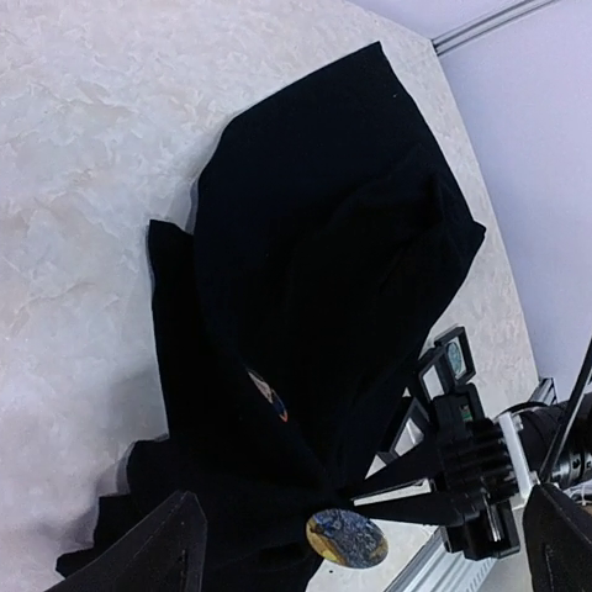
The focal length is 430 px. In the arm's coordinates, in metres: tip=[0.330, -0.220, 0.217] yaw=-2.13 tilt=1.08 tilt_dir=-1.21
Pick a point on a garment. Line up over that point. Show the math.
Garment: at (336, 241)
Spot straight below the gripper: (105, 454)
Error right in the image ~ 0.179 m
Error up in the image ~ 0.200 m
Image right, in the arm's axes = (cos(yaw), sin(yaw)) = (cos(-2.13), sin(-2.13)) = (-0.531, -0.848)
Image up, in the arm's axes = (-sin(yaw), cos(yaw)) = (0.848, -0.531)
Move = error right * image right + error up * image up = 0.179 * (-0.531, -0.848) + 0.200 * (0.848, -0.531) = (0.075, -0.258) m
Target = tip + move = (0.330, -0.220) + (0.075, -0.258) = (0.405, -0.478) m
Distance to move = sqrt(0.075**2 + (-0.258)**2) = 0.269 m
Lined up to begin with (within 0.02 m)? 0.269 >= 0.02, so no
